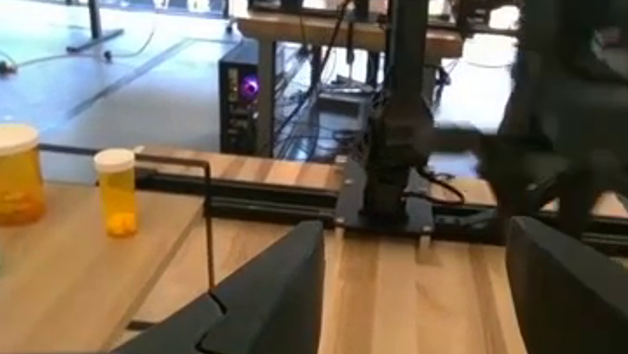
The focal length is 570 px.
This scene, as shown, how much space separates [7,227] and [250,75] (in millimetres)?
2310

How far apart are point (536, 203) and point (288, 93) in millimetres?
2549

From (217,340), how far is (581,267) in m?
0.052

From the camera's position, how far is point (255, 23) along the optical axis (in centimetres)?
197.3

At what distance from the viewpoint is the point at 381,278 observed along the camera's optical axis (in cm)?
65.1

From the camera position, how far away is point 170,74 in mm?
3746

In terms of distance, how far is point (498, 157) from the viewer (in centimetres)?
37.3

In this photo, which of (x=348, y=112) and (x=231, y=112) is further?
(x=348, y=112)

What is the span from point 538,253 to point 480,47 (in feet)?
6.982

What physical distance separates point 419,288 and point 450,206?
0.170 m

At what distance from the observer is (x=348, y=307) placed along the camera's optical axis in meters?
0.602

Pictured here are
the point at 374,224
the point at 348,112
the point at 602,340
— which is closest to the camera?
the point at 602,340

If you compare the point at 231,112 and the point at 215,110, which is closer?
the point at 231,112

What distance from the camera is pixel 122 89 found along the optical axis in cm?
346.9

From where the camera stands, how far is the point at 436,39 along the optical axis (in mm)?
1883

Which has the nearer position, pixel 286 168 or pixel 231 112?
pixel 286 168

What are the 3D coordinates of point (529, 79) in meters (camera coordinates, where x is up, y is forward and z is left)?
(0.067, 0.371, -0.147)

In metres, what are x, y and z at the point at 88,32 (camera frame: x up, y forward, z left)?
(1.083, 4.300, 1.675)

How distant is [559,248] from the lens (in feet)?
0.285

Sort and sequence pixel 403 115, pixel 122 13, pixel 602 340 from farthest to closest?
pixel 122 13, pixel 403 115, pixel 602 340

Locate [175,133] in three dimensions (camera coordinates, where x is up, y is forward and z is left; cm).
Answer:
(22.4, 292.5, 69.6)

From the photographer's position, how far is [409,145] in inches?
26.47

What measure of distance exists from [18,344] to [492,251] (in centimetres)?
54.4
